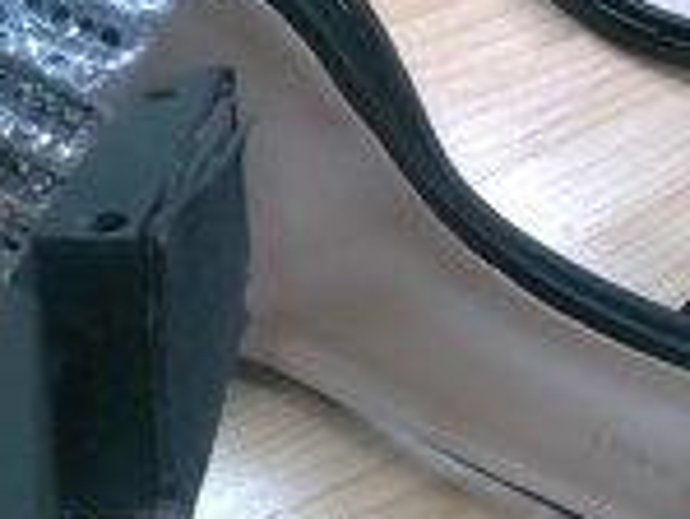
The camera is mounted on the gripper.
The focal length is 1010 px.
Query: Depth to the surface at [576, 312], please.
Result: Estimated at 16.8 centimetres.
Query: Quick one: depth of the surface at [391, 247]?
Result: It's 16.8 centimetres away.
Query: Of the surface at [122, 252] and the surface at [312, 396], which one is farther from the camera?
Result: I think the surface at [312, 396].
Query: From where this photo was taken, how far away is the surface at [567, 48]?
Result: It's 28.0 centimetres away.
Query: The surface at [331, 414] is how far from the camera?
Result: Roughly 20.2 centimetres.
